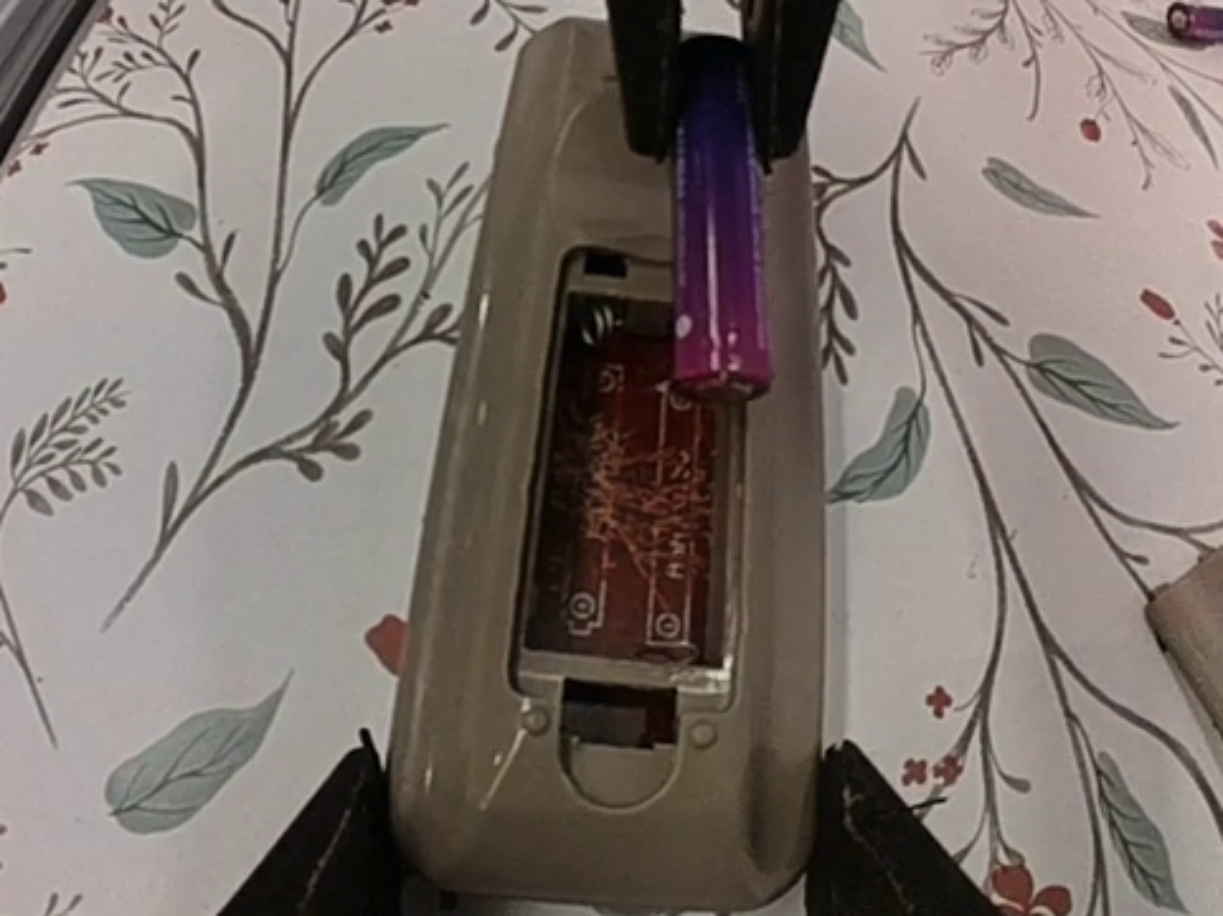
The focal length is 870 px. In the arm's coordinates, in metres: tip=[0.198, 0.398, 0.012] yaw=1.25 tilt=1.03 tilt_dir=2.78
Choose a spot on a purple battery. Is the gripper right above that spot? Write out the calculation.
Purple battery: pixel (721, 328)
Where the gripper would land: (603, 796)
Offset right in the image ≈ 0.010 m
Offset up in the image ≈ 0.040 m
Image right, in the arm's axes = (cos(yaw), sin(yaw)) = (cos(1.25), sin(1.25)) = (0.315, 0.949)
Image up, in the arm's axes = (-sin(yaw), cos(yaw)) = (-0.949, 0.315)
Move = offset right × image right + offset up × image up = 0.010 × (0.315, 0.949) + 0.040 × (-0.949, 0.315) = (-0.035, 0.022) m
Target = tip + move = (0.198, 0.398) + (-0.035, 0.022) = (0.163, 0.420) m
Distance to move = √((-0.035)² + 0.022²) = 0.041 m
Lined up (within 0.02 m)? 0.041 ≥ 0.02, so no
